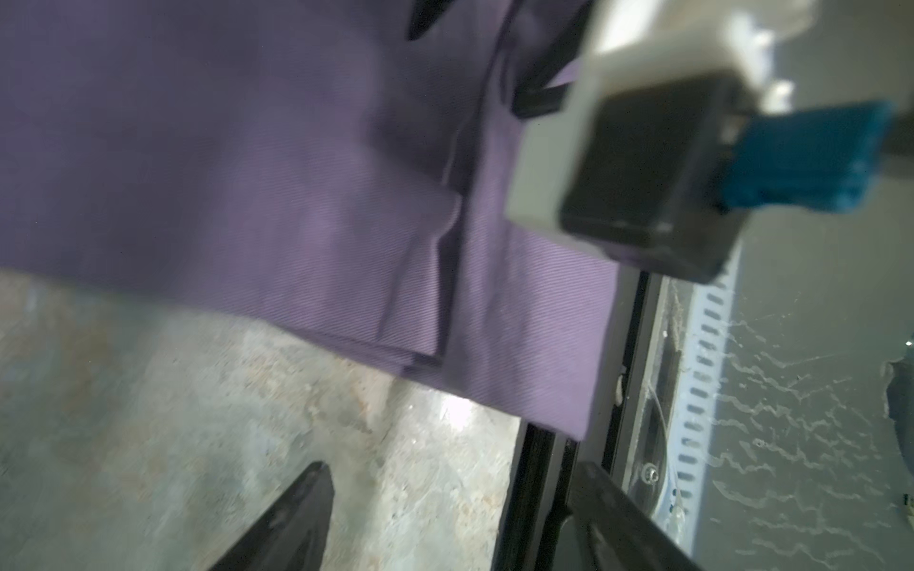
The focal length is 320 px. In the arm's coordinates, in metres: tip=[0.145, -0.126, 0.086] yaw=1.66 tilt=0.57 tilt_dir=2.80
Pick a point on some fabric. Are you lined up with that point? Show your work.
Fabric: at (258, 159)
Where the gripper would land: (414, 395)
Gap right in the picture: about -0.073 m
Gap up in the picture: about 0.108 m
Picture right, in the arm's axes = (cos(yaw), sin(yaw)) = (cos(1.66), sin(1.66)) = (-0.089, 0.996)
Picture up, in the arm's axes = (-sin(yaw), cos(yaw)) = (-0.996, -0.089)
Move = gap right * picture right + gap up * picture up = -0.073 * (-0.089, 0.996) + 0.108 * (-0.996, -0.089) = (-0.101, -0.082) m
Target = tip + move = (0.145, -0.126) + (-0.101, -0.082) = (0.044, -0.208) m
Length of the move = sqrt((-0.101)^2 + (-0.082)^2) = 0.130 m
Lined up (within 0.02 m)? 0.130 >= 0.02, so no
